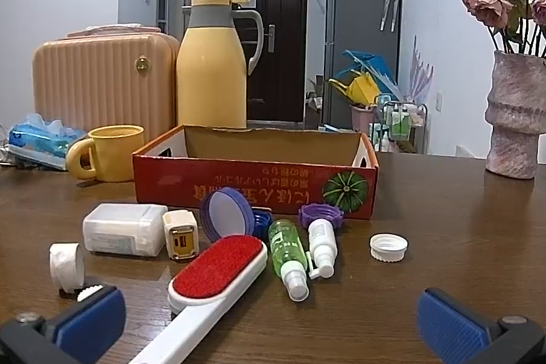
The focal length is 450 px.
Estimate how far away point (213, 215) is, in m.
0.500
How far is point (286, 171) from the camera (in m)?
0.569
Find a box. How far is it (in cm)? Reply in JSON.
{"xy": [283, 170], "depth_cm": 56.8}
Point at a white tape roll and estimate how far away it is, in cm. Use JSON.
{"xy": [65, 255], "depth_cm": 37.5}
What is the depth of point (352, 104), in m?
3.136
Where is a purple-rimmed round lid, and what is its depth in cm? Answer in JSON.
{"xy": [226, 211], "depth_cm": 48.0}
